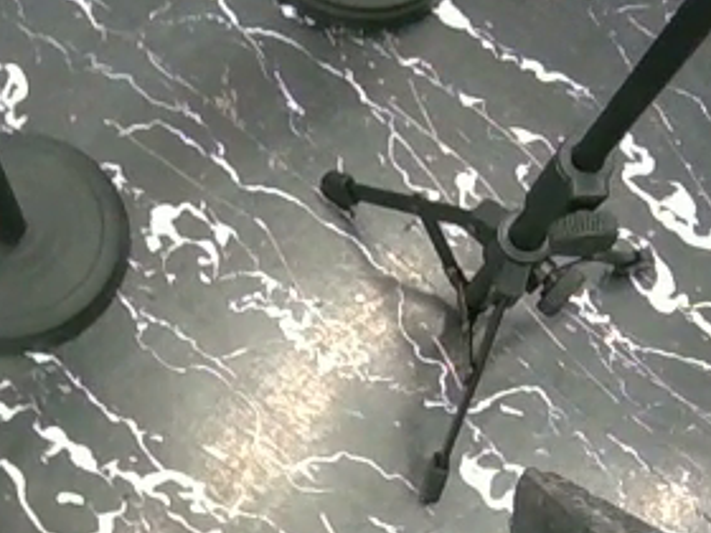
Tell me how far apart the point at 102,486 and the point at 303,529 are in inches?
3.69

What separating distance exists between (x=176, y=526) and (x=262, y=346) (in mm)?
94

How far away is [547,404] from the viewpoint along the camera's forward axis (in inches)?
18.92

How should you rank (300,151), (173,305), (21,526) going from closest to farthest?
(21,526)
(173,305)
(300,151)

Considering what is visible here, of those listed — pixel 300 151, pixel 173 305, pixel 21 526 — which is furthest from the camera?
pixel 300 151

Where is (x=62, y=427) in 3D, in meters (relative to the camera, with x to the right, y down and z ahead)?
(-0.136, 0.074, 0.445)

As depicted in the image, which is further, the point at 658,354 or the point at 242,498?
the point at 658,354

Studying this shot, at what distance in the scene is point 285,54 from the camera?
1.741 ft

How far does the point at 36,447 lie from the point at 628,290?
0.296 meters

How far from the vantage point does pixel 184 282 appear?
479mm

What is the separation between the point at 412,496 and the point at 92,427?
5.96 inches

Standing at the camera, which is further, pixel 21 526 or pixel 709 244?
pixel 709 244

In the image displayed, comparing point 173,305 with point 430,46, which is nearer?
point 173,305

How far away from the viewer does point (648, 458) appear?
0.478m

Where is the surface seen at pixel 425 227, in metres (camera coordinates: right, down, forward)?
(0.033, -0.019, 0.505)

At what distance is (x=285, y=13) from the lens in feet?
1.771

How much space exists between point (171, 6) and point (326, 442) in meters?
0.245

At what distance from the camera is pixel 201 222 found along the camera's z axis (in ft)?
1.611

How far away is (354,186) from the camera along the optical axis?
0.485m

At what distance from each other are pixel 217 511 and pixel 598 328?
20.5 cm

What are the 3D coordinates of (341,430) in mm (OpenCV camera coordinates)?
(-7, 77, 463)

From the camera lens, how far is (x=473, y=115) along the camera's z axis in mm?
532

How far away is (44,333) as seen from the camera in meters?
0.448
